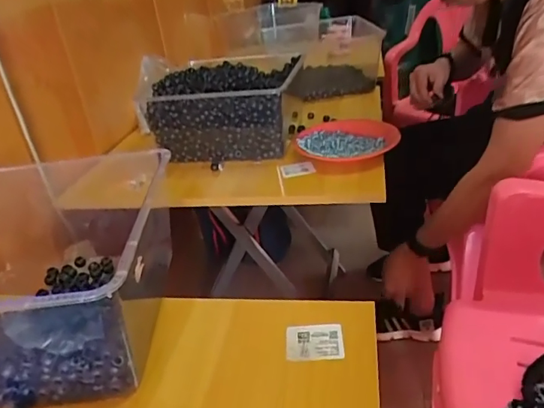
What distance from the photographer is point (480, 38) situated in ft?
3.58

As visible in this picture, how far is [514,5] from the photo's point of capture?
0.82 metres

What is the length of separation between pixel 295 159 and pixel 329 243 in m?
0.65

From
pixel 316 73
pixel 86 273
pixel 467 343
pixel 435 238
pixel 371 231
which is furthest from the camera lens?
pixel 371 231

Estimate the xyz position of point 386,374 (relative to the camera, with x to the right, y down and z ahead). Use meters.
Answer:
(0.247, 0.365, 1.021)

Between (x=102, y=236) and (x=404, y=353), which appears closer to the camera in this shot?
(x=102, y=236)

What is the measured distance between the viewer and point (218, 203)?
31.91 inches

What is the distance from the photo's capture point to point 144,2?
1.35 m

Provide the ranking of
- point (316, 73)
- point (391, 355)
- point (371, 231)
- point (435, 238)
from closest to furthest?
point (435, 238) < point (391, 355) < point (316, 73) < point (371, 231)

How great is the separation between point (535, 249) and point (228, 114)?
21.64 inches

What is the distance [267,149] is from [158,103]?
0.22 m

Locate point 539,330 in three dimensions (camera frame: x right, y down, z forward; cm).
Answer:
(40.6, 19.2, 72.2)

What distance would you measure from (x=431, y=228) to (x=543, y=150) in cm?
22.6

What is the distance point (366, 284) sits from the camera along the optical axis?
1317 millimetres

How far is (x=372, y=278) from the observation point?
1.32 metres

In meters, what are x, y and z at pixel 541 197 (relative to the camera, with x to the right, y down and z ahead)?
(0.396, -0.010, 0.697)

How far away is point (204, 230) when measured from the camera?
132.2cm

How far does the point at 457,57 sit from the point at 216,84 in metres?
0.53

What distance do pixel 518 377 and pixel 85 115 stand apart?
0.92 metres

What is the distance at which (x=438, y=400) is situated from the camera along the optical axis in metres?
0.67

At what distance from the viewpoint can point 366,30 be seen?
1.79 metres

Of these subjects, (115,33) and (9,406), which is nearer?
(9,406)

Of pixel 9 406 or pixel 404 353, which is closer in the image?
pixel 9 406
